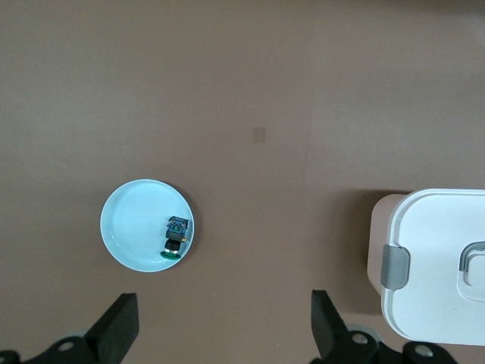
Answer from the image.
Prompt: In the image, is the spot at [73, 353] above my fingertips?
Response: no

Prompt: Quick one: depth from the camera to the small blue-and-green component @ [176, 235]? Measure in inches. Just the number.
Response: 22.0

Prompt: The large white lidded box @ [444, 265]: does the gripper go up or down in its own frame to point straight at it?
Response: down

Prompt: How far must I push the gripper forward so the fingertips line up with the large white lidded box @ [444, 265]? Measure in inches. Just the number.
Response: 10.3

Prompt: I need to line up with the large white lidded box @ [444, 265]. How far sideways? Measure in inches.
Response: 12.0 to the right

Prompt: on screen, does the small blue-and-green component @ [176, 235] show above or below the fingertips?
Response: above

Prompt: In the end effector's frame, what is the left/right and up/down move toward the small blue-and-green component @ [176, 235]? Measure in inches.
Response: 4.7 to the left, 2.7 down

